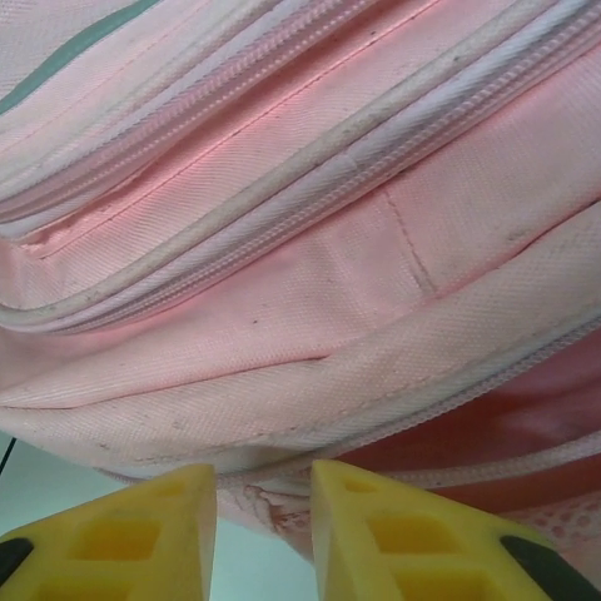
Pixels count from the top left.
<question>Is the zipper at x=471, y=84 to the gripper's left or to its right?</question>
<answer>Right</answer>
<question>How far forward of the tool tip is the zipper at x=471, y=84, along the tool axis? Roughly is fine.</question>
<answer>3 centimetres</answer>
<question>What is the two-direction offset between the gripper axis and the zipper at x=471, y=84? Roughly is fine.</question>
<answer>Right 4 centimetres; up 7 centimetres</answer>
